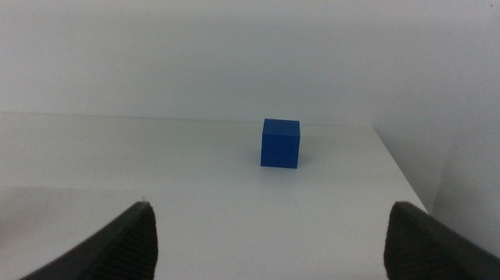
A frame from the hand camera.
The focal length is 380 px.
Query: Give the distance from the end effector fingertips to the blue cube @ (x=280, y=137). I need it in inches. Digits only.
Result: 14.8
